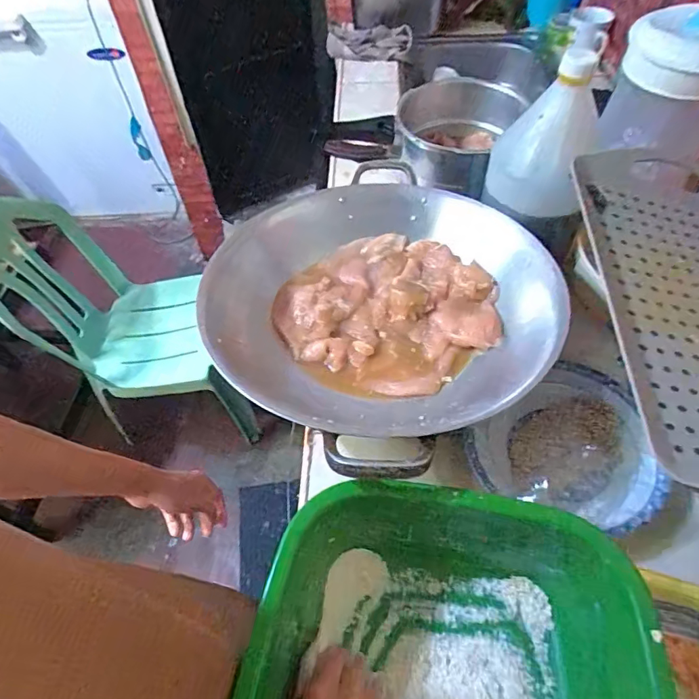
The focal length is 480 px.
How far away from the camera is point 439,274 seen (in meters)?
0.69

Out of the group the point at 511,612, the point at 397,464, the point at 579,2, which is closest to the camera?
the point at 397,464

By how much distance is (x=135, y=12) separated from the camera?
49.25 inches

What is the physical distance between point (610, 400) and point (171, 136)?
5.046 feet

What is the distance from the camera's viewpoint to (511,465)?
0.56m

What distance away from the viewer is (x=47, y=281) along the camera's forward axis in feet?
3.91

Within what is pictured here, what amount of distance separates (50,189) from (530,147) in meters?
2.06

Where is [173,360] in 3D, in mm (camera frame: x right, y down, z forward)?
(-467, 30, 1275)

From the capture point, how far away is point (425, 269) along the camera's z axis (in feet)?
2.29

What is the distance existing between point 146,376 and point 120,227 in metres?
1.13

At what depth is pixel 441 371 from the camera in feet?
2.03

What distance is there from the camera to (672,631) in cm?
44.9

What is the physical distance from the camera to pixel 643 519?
501mm

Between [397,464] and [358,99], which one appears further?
[358,99]

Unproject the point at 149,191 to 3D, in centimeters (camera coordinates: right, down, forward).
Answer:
(-81.6, -64.5, 195.8)

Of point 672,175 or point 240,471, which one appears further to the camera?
point 240,471

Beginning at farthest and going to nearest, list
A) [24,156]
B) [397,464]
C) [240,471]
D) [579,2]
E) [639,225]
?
[24,156]
[240,471]
[579,2]
[639,225]
[397,464]

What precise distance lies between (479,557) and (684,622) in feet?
0.65

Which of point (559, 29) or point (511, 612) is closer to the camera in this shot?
point (511, 612)

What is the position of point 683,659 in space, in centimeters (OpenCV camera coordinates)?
(30.1, 27.9, 43.3)

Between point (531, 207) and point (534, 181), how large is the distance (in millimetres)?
48

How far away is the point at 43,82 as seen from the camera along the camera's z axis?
1678 millimetres

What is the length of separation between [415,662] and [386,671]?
0.03m
